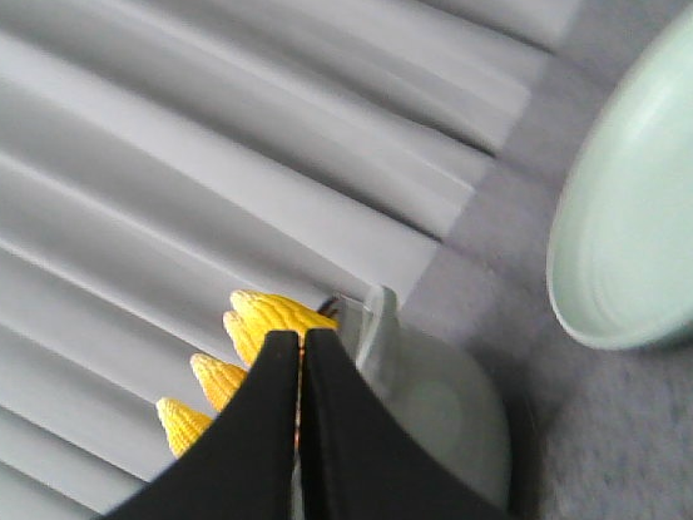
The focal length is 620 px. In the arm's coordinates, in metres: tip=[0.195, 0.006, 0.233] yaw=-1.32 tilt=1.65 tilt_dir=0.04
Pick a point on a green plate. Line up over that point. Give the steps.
Green plate: at (625, 238)
Going straight down, the gripper lands: right of the image
Error right in the image ≈ 0.061 m (measured parallel to the ground, though from here the point appears left of the landing spot)
Error up in the image ≈ 0.238 m
Image right, in the arm's axes = (cos(yaw), sin(yaw)) = (cos(-1.32), sin(-1.32)) = (0.248, -0.969)
Image up, in the arm's axes = (-sin(yaw), cos(yaw)) = (0.969, 0.248)
Move = error right × image right + error up × image up = 0.061 × (0.248, -0.969) + 0.238 × (0.969, 0.248) = (0.246, 0.000) m
Target = tip + move = (0.195, 0.006) + (0.246, 0.000) = (0.441, 0.006) m
Length of the move = √(0.246² + 0.000²) = 0.246 m
Already lined up (within 0.02 m)? 0.246 ≥ 0.02, so no
